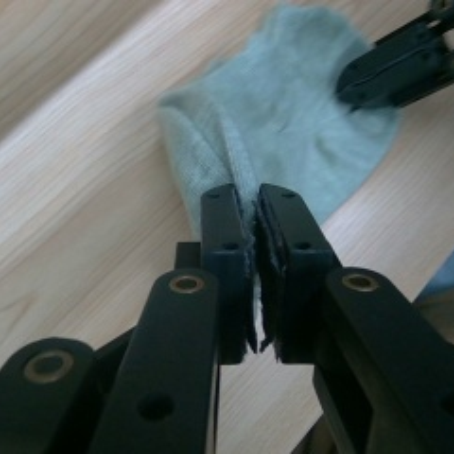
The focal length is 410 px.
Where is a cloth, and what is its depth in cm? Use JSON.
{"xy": [260, 127], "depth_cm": 16.7}
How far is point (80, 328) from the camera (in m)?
0.16
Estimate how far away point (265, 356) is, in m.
0.18
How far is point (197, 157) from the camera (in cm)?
14.3
